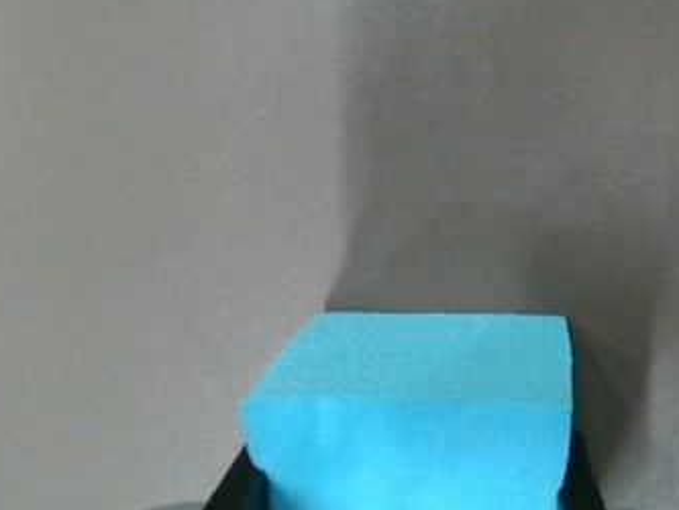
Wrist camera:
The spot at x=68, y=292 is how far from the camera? Estimated at 21.3cm.
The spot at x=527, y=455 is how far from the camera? Estimated at 12.8cm.
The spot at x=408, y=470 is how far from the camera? Estimated at 13.3cm.
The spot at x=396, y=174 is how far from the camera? Estimated at 18.1cm.
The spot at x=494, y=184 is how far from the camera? Estimated at 17.5cm.
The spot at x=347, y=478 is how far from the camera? Estimated at 13.6cm.
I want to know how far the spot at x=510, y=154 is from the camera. 17.3cm or so.
